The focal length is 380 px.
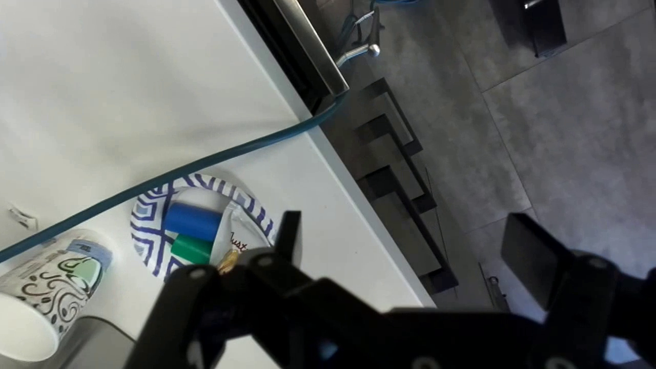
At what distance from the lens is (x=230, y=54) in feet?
1.017

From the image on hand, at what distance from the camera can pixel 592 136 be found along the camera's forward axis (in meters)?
1.177

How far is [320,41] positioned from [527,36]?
949 mm

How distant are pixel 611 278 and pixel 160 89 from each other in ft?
1.117

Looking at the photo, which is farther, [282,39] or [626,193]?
[626,193]

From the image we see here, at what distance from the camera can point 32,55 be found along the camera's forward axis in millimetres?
332

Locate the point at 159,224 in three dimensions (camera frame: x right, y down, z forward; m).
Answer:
(-0.174, 0.039, 0.384)

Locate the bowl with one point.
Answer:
[145,222]

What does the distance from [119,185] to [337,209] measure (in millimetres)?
227

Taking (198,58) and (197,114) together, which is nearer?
(198,58)

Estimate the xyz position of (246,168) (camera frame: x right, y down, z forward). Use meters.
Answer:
(-0.080, -0.017, 0.360)

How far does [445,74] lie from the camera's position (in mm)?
1131

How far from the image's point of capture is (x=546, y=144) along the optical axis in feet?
3.945

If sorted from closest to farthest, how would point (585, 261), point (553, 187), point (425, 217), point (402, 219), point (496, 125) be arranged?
point (585, 261)
point (402, 219)
point (425, 217)
point (496, 125)
point (553, 187)

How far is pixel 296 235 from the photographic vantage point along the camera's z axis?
13.6 cm

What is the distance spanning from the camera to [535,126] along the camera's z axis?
1.176 meters

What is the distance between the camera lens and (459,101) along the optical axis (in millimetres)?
1162

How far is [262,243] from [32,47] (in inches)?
10.37
